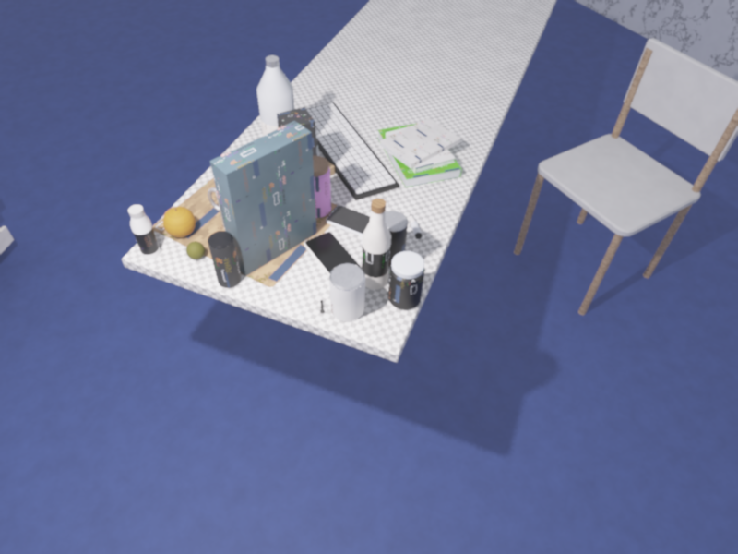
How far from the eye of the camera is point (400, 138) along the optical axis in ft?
5.270

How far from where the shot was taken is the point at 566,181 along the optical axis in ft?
6.890

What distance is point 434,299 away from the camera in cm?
231.2

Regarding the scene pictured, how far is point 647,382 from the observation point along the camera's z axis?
6.828ft

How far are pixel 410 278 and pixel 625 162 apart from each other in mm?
1392

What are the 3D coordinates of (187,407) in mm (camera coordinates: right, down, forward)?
(-613, 441, 1965)

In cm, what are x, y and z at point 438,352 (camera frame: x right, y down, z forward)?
(25.7, 27.7, 214.4)

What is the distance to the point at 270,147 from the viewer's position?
1168 millimetres

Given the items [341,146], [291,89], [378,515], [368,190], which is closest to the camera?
[291,89]

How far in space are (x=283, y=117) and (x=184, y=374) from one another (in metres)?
1.076

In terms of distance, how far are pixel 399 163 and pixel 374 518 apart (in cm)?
104.3

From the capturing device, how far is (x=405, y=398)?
201.2 centimetres

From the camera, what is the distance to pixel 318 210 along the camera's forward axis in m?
1.439

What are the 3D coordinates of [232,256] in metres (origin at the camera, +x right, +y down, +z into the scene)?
(-0.291, -0.044, 1.235)

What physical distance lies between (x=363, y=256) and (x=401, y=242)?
10.5 centimetres

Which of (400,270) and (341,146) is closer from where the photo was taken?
(400,270)

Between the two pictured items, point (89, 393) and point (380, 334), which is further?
point (89, 393)

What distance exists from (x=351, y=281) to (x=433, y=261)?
0.895 ft

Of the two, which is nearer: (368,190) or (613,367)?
(368,190)

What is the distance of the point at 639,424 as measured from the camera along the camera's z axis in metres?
1.970

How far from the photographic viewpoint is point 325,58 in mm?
2002

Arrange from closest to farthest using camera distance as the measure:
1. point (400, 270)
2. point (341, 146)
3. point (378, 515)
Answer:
1. point (400, 270)
2. point (341, 146)
3. point (378, 515)

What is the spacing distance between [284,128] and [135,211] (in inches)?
14.74
